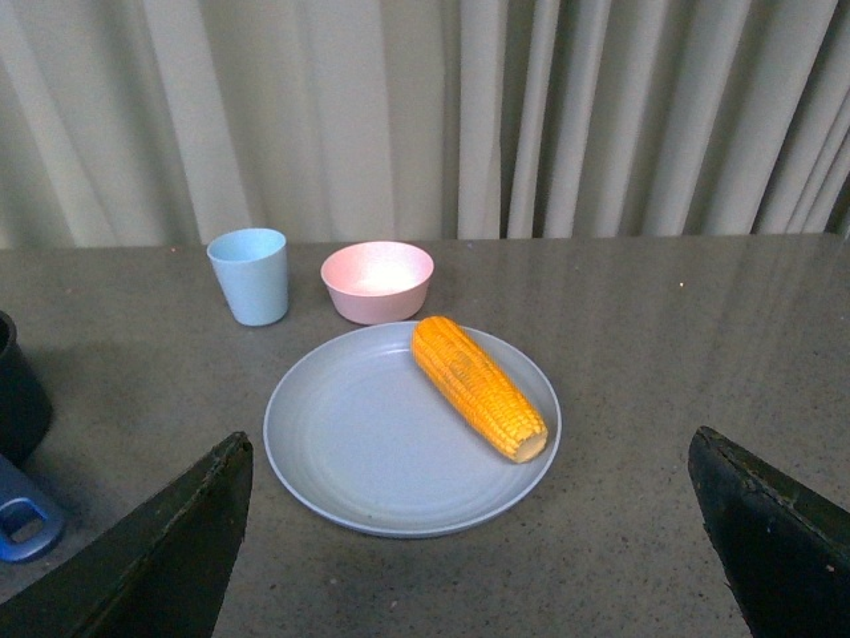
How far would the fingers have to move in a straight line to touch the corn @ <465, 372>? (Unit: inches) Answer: 12.6 inches
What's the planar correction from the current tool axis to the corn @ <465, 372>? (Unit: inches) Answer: right 0.9 inches and down 6.8 inches
